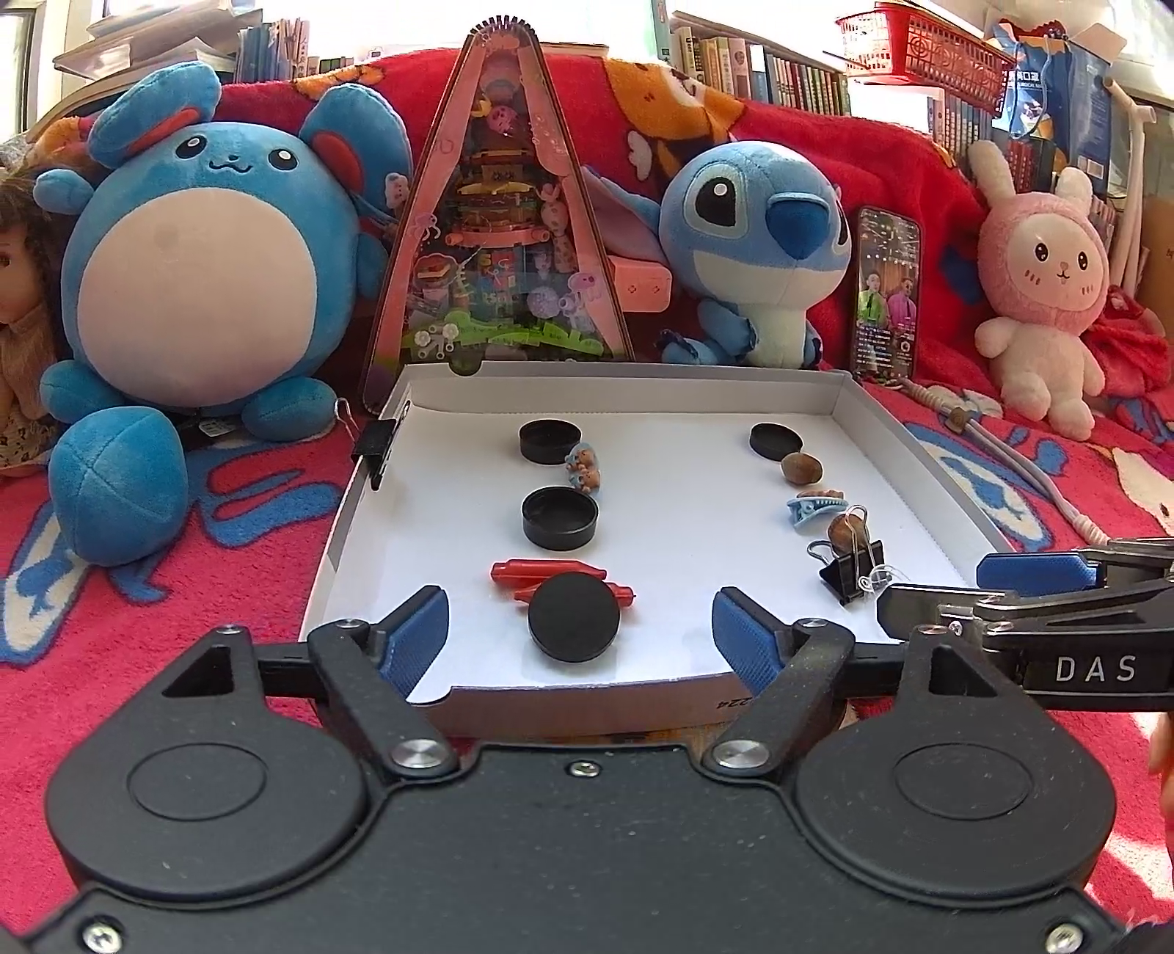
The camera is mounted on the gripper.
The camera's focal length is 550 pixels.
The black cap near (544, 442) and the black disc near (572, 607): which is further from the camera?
The black cap lies farther out.

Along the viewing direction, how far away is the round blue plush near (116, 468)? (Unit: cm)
About 17.6 centimetres from the camera.

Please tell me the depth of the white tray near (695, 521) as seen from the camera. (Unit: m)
0.263 metres from the camera.

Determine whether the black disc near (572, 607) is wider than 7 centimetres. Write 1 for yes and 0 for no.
0

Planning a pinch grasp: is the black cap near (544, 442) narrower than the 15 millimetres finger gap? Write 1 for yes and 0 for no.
0

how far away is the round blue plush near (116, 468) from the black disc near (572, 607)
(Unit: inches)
I get 8.2 inches.

